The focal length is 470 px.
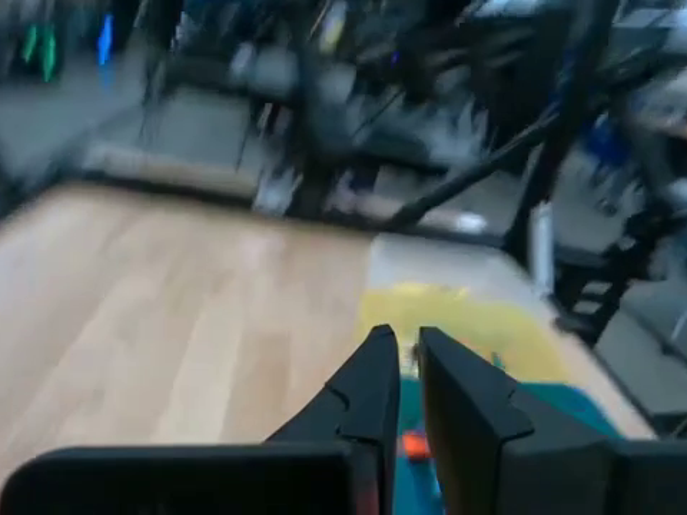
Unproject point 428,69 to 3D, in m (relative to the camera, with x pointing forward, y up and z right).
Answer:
(0.457, 0.186, 0.085)

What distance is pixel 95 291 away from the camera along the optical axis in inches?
18.75

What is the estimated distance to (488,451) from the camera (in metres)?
0.062

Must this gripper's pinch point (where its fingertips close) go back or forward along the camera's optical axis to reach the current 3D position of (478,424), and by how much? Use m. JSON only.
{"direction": "back", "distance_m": 0.043}

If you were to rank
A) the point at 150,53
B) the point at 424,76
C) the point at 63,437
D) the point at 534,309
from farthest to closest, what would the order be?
the point at 150,53 → the point at 534,309 → the point at 424,76 → the point at 63,437

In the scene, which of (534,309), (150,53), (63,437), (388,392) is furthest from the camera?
(150,53)

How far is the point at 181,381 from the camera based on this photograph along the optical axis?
39.4cm

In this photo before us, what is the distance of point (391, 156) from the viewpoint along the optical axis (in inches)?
41.75

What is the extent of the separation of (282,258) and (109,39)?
5551 mm

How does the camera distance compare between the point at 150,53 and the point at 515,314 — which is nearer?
the point at 515,314

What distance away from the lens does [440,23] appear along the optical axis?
18.20 inches

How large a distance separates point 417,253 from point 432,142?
47.7 cm

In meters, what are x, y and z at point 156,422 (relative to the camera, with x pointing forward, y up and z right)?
(0.353, -0.125, -0.141)

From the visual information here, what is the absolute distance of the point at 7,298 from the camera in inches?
17.26

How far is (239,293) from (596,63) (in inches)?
23.18

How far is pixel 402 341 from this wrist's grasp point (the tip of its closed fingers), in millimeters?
398

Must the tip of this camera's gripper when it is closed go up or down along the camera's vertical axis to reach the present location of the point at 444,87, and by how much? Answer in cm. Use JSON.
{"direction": "up", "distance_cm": 19.3}

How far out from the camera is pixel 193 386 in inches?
15.42

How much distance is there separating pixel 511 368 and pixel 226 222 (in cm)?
43.0

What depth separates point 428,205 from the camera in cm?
74.1

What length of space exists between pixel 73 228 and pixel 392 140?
689 millimetres

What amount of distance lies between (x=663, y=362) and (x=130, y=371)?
8.367ft

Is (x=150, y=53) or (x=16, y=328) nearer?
(x=16, y=328)

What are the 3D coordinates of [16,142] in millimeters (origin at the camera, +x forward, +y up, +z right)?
(2867, 700, -1985)

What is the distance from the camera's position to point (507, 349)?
0.513 m

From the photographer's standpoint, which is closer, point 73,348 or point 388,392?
point 388,392

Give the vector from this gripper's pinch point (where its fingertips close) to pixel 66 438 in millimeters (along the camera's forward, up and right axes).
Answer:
(217, -106, -207)
